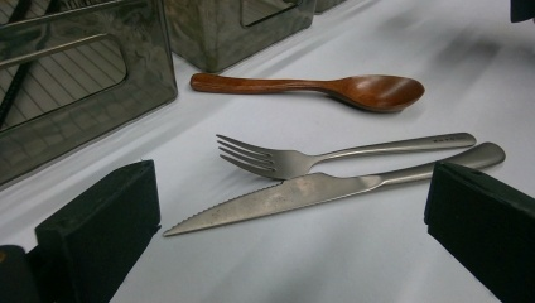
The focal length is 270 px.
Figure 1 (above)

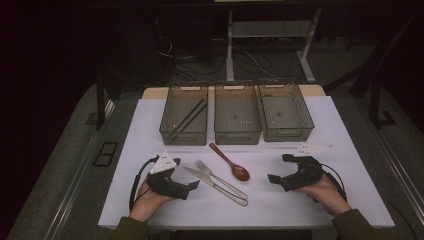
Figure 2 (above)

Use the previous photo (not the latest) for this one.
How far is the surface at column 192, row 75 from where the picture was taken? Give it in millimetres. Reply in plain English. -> Roughly 233 millimeters from the viewpoint.
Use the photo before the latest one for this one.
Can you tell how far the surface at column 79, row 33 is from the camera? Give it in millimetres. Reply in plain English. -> It's about 137 millimeters away.
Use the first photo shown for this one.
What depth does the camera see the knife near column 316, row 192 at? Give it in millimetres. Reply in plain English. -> 164 millimeters from the camera.
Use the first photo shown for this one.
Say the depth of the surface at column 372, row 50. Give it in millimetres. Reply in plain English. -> I'd estimate 285 millimeters.
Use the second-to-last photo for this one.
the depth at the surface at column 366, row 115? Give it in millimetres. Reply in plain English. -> I'd say 218 millimeters.
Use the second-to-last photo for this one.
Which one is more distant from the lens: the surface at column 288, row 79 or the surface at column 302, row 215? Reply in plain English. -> The surface at column 288, row 79, by depth.
